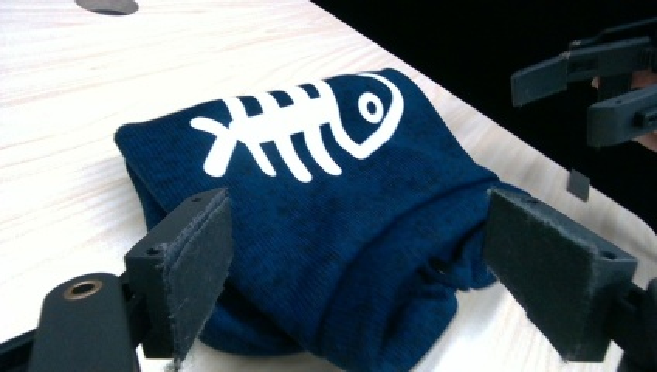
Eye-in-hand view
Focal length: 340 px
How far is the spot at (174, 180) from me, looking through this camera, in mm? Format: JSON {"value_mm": 144}
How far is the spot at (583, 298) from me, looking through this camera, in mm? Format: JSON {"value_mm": 64}
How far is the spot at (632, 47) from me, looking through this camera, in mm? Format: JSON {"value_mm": 220}
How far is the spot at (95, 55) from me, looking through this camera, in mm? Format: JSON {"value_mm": 257}
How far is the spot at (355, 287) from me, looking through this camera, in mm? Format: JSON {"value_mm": 129}
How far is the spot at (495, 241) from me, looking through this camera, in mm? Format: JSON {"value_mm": 90}
